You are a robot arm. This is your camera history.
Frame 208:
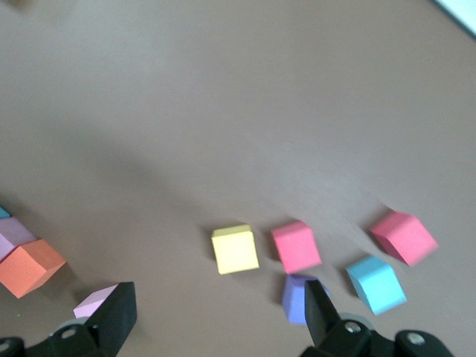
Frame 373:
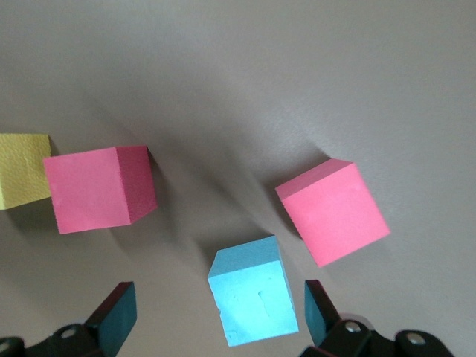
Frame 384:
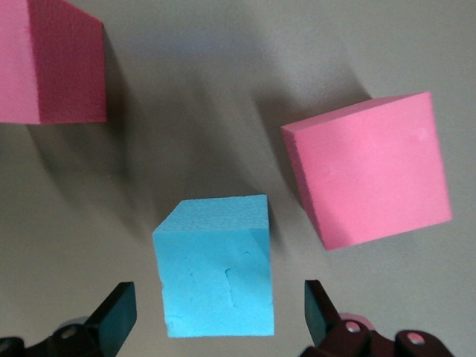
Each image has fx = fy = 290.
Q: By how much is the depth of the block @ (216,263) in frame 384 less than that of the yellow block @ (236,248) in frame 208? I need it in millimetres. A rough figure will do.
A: 317 mm
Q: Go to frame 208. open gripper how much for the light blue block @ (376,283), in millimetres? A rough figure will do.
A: approx. 73 mm
